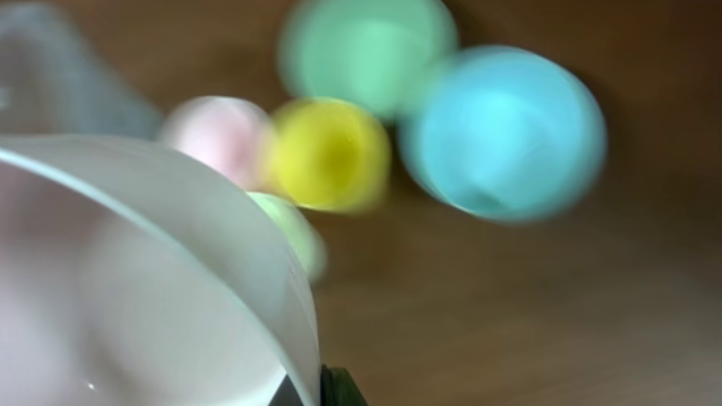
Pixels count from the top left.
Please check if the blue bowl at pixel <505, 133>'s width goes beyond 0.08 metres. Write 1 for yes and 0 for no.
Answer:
1
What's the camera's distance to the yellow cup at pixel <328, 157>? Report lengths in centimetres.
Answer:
The yellow cup at pixel <328, 157> sits about 30.8 centimetres away.
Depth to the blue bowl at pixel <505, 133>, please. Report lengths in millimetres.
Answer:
Around 336 millimetres.
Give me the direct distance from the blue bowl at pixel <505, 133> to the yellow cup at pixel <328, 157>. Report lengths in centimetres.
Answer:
Around 14.4 centimetres.
